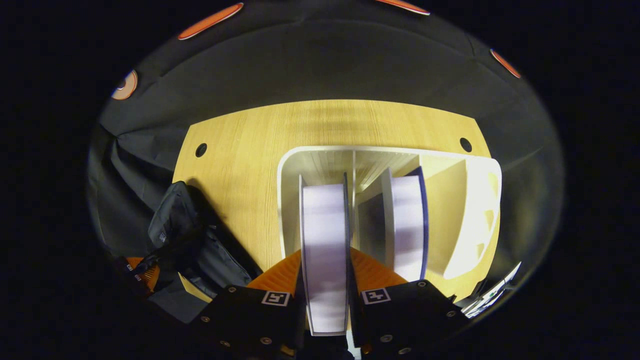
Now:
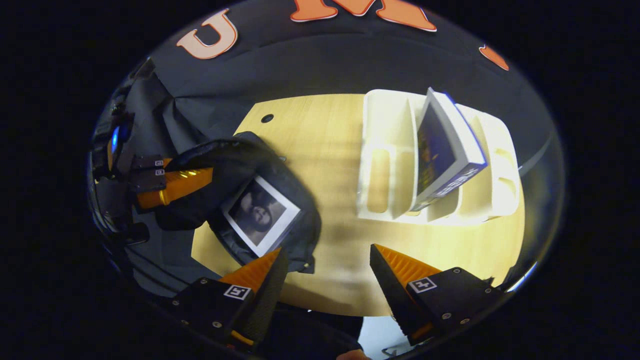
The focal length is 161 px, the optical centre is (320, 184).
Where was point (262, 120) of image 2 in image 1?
[196, 153]
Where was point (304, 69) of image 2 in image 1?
[224, 85]
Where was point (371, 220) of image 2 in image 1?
hidden
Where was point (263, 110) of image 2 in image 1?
[197, 137]
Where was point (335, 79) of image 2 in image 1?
[266, 90]
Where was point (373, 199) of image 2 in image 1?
hidden
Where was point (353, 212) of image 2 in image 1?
hidden
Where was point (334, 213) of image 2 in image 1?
hidden
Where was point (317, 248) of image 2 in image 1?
hidden
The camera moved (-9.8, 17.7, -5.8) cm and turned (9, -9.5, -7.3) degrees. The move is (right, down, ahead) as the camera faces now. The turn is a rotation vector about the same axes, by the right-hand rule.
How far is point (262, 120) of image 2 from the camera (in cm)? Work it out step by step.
In image 1: (196, 153)
Lens distortion: too large to triangulate
Depth ≈ 56.0 cm
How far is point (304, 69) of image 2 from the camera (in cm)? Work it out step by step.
In image 1: (224, 85)
Lens distortion: too large to triangulate
Depth ≈ 39.6 cm
